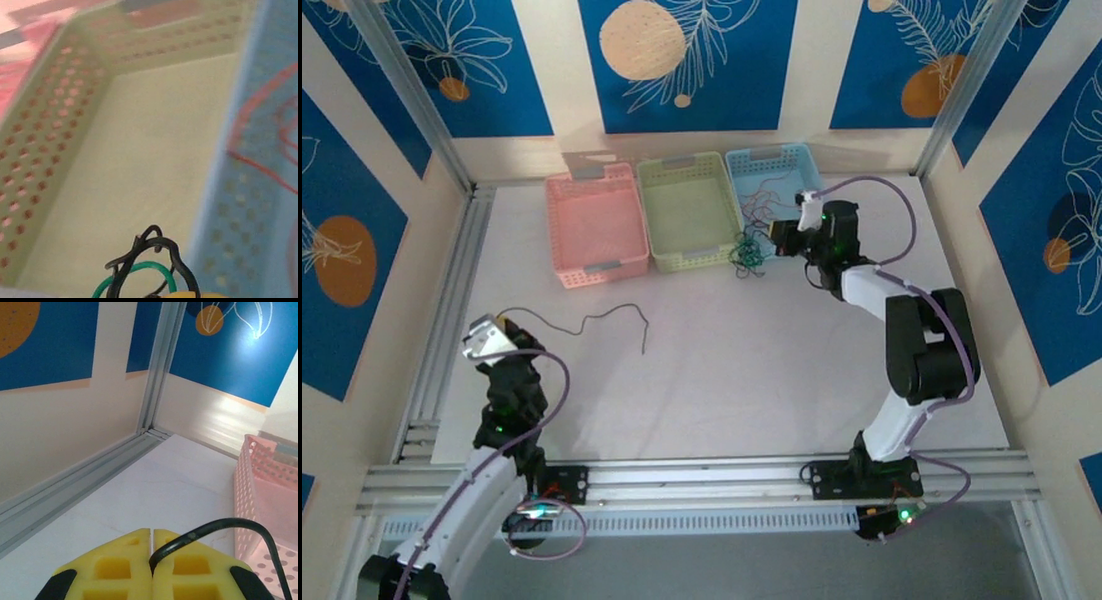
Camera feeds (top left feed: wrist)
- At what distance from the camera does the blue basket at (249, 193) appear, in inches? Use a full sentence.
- The range from the camera to the blue basket at (249, 193) is 8.6 inches.
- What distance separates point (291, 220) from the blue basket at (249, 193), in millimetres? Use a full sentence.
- Measured point to point, point (291, 220) and the blue basket at (249, 193) are 46 millimetres apart.
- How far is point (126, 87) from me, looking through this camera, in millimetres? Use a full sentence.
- From where the picture was taken, point (126, 87) is about 438 millimetres away.
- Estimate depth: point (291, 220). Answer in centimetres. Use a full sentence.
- The camera sees point (291, 220) at a depth of 24.2 centimetres.
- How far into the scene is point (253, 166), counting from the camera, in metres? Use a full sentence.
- The distance between the lens and point (253, 166) is 0.227 metres.
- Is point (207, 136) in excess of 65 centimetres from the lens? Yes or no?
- No
